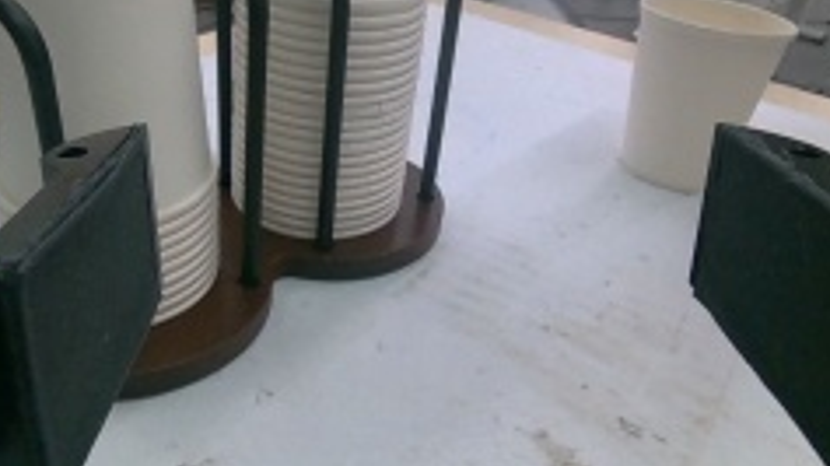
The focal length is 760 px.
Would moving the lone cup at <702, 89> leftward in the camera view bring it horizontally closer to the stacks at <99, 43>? yes
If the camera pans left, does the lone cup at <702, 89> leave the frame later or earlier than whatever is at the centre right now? earlier
